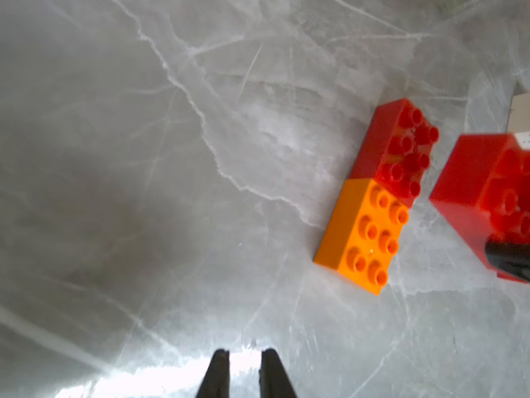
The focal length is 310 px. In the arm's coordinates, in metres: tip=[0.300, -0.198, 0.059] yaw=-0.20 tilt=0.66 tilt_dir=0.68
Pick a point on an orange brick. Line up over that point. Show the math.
Orange brick: pixel (358, 247)
Going straight down, the gripper lands at: (197, 319)
Gap right in the picture ≈ 0.077 m
Gap up in the picture ≈ 0.028 m
Picture right, in the arm's axes = (cos(yaw), sin(yaw)) = (cos(-0.20), sin(-0.20)) = (0.980, -0.199)
Picture up, in the arm's axes = (-sin(yaw), cos(yaw)) = (0.199, 0.980)
Move = gap right * picture right + gap up * picture up = 0.077 * (0.980, -0.199) + 0.028 * (0.199, 0.980) = (0.081, 0.012) m
Target = tip + move = (0.300, -0.198) + (0.081, 0.012) = (0.381, -0.186) m
Distance to move = sqrt(0.081^2 + 0.012^2) = 0.082 m
Lined up before moving (within 0.02 m)? 0.082 >= 0.02, so no
